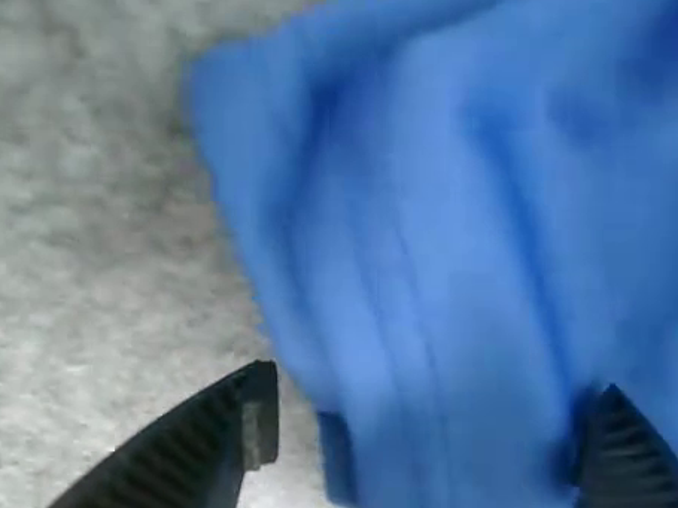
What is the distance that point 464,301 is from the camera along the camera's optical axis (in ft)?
0.356

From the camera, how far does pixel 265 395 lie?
119 millimetres

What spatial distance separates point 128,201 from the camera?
114mm

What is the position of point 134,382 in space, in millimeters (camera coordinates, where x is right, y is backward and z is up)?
(-41, -134, -26)

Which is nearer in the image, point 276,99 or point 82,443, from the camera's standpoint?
point 276,99

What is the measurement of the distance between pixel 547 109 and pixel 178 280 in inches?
2.72

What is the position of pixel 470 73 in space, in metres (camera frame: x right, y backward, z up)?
(0.019, -0.098, 0.026)

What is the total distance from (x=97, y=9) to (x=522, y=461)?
0.100 m

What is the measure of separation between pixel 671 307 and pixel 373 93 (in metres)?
0.063

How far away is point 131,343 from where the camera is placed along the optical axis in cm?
12.9

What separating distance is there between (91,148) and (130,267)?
0.90 inches

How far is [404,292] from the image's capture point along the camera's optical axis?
0.354ft

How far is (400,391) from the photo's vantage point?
0.376 ft

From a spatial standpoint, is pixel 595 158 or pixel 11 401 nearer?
pixel 595 158

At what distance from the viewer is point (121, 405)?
0.137 meters

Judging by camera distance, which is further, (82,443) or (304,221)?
(82,443)

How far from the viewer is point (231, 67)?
0.334ft

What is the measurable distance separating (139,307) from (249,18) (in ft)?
0.187

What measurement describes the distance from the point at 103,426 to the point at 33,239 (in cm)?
4.5

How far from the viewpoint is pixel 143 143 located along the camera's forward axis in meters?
0.109

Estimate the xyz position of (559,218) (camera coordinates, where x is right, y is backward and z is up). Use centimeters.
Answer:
(3.6, -11.2, 0.6)
